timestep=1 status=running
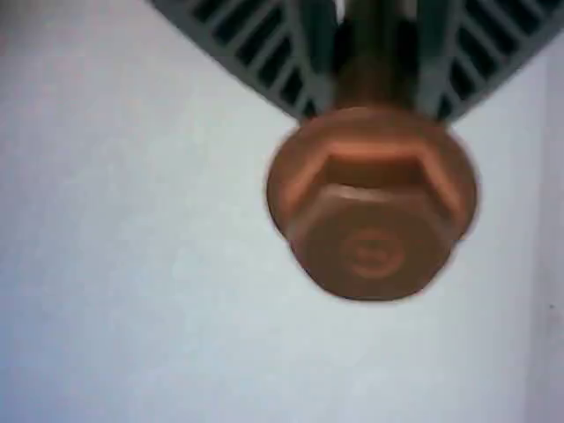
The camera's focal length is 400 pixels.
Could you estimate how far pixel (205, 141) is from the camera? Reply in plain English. Estimated at 10.8 inches.
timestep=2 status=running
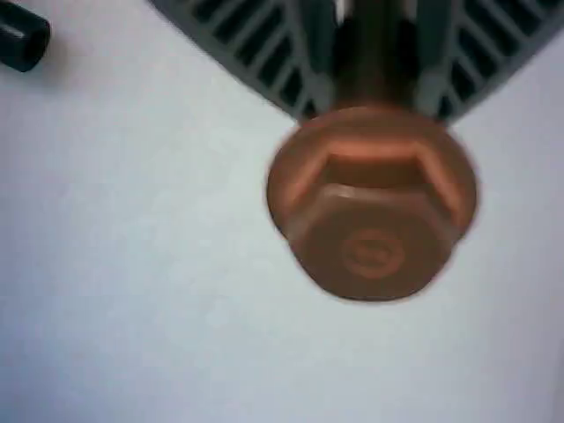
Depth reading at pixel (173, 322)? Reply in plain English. Roughly 11.1 inches.
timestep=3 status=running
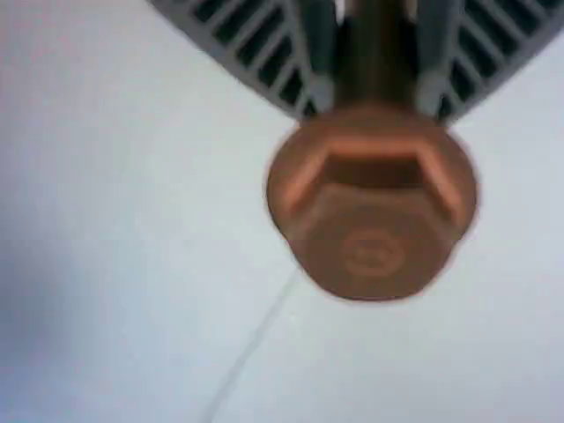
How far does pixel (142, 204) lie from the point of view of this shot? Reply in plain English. Looks like 11.1 inches.
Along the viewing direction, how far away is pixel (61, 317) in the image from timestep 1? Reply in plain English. Estimated at 11.0 inches.
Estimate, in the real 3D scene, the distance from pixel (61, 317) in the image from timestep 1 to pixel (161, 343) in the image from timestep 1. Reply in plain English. Somewhere around 2.9 inches.
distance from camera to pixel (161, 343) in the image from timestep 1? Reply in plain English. Pixel (161, 343) in the image from timestep 1 sits about 10.9 inches away.
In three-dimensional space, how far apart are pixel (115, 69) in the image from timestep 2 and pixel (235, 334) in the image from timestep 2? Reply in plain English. Close to 7.9 inches.
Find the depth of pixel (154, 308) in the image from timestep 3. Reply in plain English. That's 11.2 inches.
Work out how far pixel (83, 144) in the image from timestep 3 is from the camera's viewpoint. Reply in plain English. It's roughly 11.0 inches from the lens.
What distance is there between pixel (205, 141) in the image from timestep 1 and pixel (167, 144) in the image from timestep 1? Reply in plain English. About 1.1 inches apart.
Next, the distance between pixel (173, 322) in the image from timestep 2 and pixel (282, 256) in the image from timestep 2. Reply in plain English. 3.5 inches or so.
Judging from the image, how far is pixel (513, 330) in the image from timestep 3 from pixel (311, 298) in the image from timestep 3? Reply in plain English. Approximately 5.6 inches.
